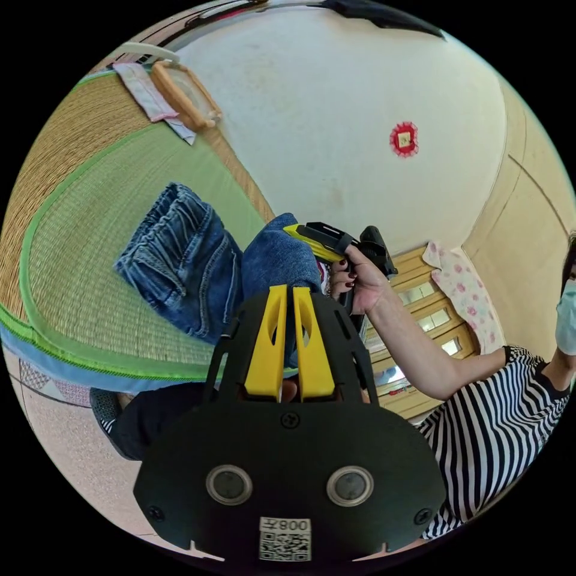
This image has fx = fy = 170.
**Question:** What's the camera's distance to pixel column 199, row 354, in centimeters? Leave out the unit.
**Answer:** 31.1

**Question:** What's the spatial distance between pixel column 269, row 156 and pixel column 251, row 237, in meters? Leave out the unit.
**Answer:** 0.802

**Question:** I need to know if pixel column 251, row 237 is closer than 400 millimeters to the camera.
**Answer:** No

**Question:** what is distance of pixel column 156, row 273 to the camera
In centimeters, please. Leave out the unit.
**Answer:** 21.1

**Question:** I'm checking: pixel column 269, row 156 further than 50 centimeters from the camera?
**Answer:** Yes

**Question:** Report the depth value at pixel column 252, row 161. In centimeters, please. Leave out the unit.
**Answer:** 108.6

